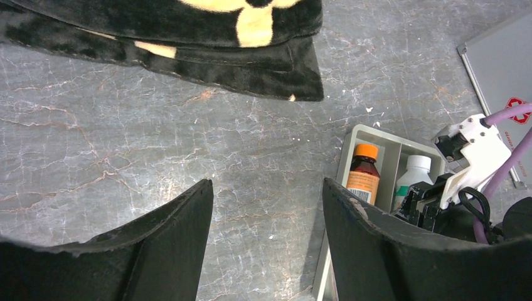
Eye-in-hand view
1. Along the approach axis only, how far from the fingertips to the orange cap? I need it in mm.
139 mm
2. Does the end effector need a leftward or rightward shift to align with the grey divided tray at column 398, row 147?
right
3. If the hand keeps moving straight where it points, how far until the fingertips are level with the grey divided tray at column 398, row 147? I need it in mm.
154 mm
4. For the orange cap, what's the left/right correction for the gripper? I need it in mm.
125 mm right
